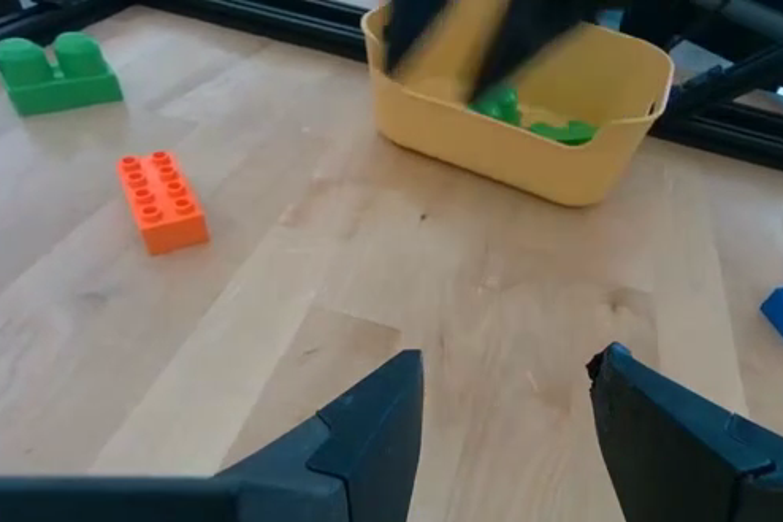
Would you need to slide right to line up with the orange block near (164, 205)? nope
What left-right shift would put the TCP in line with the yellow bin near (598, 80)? The arm's lateral step to align the jaws with the yellow bin near (598, 80) is 9.5 cm right.
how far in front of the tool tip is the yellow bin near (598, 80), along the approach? Along the gripper's pointing direction, the yellow bin near (598, 80) lies ahead of the fingertips by 32.7 cm.
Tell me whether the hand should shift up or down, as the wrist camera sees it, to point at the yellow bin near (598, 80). Per the wrist feed, pointing the jaws at the yellow bin near (598, 80) needs a move up.
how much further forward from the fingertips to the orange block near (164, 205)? In the gripper's forward direction, the gap from the tips to the orange block near (164, 205) measures 18.2 cm.
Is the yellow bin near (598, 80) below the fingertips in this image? Nope.
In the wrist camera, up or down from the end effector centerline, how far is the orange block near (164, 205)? In gripper coordinates, the vertical delta from the gripper's pointing axis to the orange block near (164, 205) is 0.4 cm up.
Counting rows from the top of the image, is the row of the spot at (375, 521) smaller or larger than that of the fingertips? The row number is larger for the spot at (375, 521).
